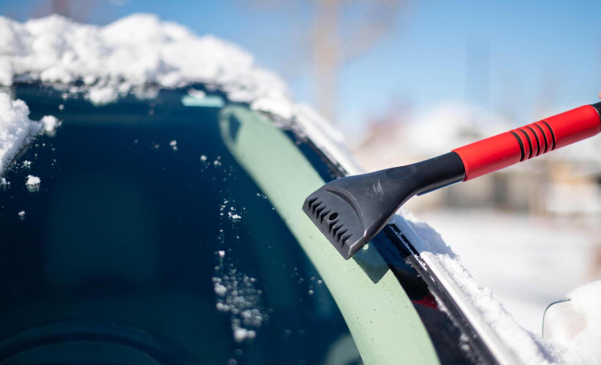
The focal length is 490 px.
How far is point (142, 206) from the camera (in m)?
0.538
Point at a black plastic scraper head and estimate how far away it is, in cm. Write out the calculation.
Pixel: (375, 199)
Opposite edges: (316, 225), (460, 160)
Apparent span = √((460 - 316)² + (225 - 160)²) = 158 px
Real span ≈ 17.0 cm
Depth = focal length × real span / apparent span = 490 × 17.0 / 158 = 52.7 cm
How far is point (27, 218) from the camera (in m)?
0.495
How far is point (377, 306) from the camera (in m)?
0.504
